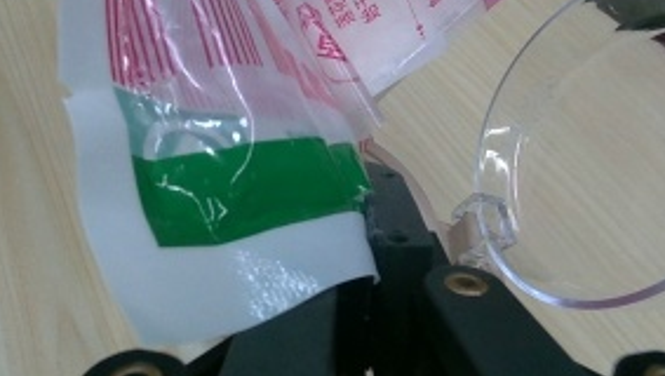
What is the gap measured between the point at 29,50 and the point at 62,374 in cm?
18.7

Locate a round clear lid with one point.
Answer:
(633, 137)

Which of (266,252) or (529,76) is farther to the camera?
(529,76)

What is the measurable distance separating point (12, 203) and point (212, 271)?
199 millimetres

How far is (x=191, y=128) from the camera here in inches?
3.08

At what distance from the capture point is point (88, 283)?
8.47 inches

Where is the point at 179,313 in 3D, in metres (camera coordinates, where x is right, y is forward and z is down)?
(-0.021, 0.071, 0.017)

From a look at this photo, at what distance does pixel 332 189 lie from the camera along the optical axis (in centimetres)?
8.8

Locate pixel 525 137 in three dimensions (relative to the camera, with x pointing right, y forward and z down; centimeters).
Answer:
(5.8, 15.7, -1.5)

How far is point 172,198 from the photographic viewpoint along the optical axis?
75 millimetres

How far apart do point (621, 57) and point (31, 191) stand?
0.24 m

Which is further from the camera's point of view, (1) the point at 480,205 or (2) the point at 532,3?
(2) the point at 532,3

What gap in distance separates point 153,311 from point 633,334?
28.2cm

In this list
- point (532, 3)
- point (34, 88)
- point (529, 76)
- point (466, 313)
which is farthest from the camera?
point (532, 3)

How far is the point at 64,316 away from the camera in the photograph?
20.5 cm

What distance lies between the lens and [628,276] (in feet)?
0.96

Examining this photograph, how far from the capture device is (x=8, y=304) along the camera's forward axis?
0.659 ft

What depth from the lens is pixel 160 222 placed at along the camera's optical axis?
7.5 cm
